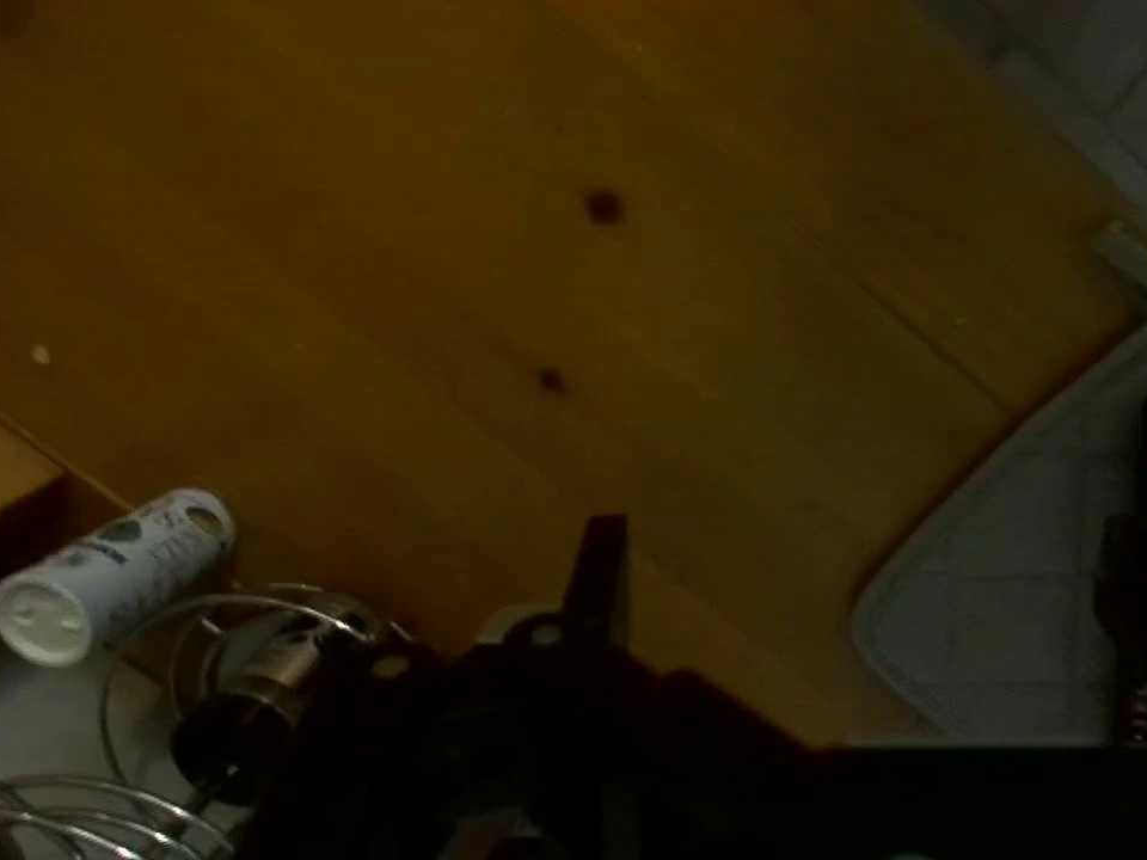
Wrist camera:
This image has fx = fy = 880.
estimated width of the white can = 4.2 centimeters
camera range to the white can = 33.6 centimeters
